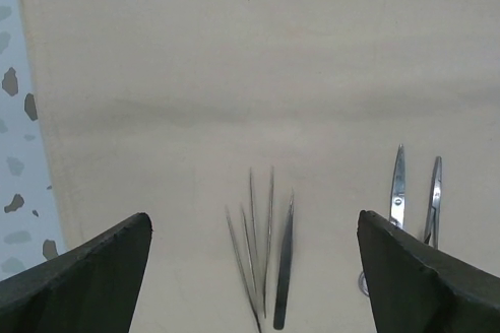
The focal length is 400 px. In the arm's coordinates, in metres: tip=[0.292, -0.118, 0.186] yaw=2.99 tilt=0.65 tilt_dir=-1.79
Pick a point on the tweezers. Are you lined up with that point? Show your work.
Tweezers: at (265, 255)
Going straight down, the gripper lands at: (252, 141)
Offset right in the image ≈ 0.011 m
Offset up in the image ≈ -0.097 m
Image right, in the arm's axes = (cos(yaw), sin(yaw)) = (cos(2.99), sin(2.99)) = (-0.989, 0.151)
Image up, in the arm's axes = (-sin(yaw), cos(yaw)) = (-0.151, -0.989)
Move = offset right × image right + offset up × image up = 0.011 × (-0.989, 0.151) + (-0.097) × (-0.151, -0.989) = (0.004, 0.098) m
Target = tip + move = (0.292, -0.118) + (0.004, 0.098) = (0.296, -0.020) m
Distance to move = √(0.004² + 0.098²) = 0.098 m
Lined up (within 0.02 m)? 0.098 ≥ 0.02, so no
